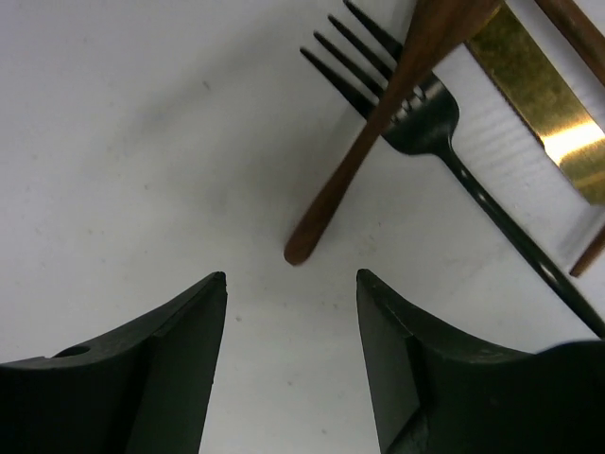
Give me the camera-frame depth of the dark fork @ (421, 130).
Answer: roughly 13.5 cm
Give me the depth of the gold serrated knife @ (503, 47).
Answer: roughly 11.4 cm
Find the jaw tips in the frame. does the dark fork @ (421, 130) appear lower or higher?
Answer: higher
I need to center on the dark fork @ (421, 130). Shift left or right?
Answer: right
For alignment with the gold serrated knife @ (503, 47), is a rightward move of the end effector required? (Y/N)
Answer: Y
